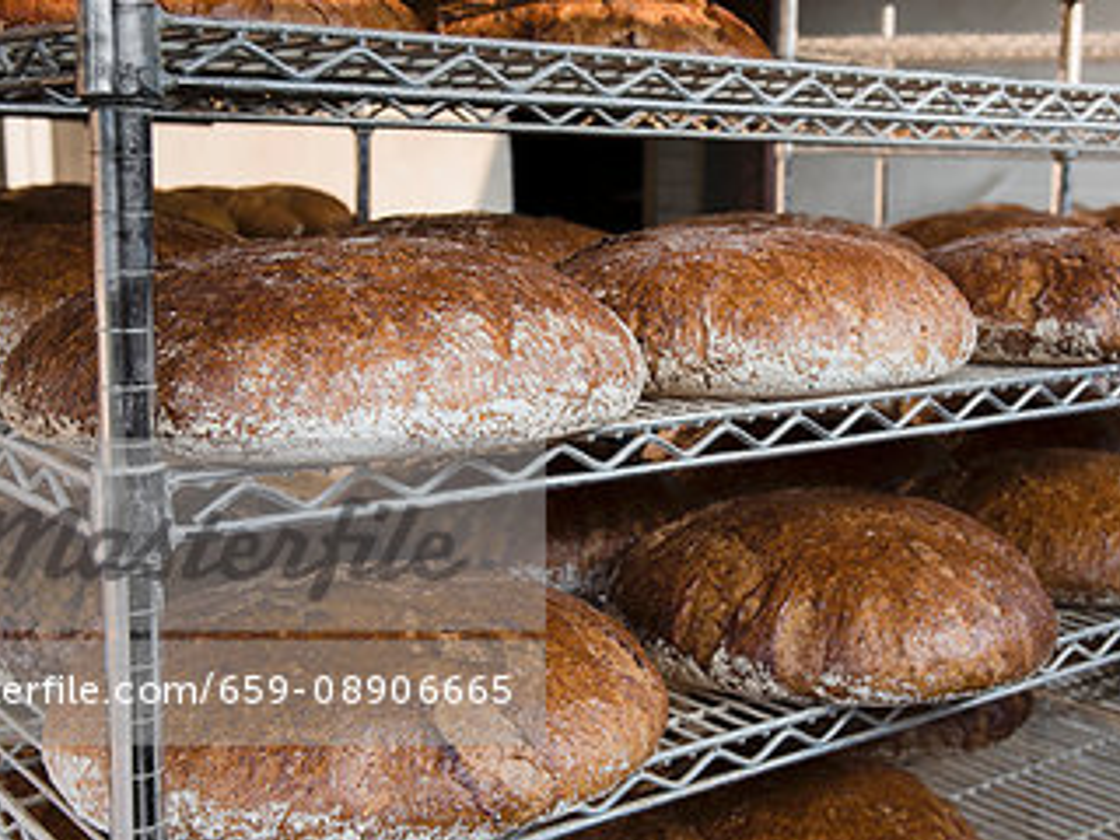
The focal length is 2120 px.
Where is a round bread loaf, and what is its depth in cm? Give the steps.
Location: (344, 351)
Opposite edges: (8, 365), (631, 344)
Span in pixels = √((631 − 8)² + (365 − 344)²) = 623 px
Real span ≈ 28.0 cm
Depth = focal length × real span ÷ span in pixels = 2120 × 28.0 ÷ 623 = 95.3 cm
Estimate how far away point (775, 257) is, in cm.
117.2
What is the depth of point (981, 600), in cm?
120.5
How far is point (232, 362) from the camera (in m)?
0.92
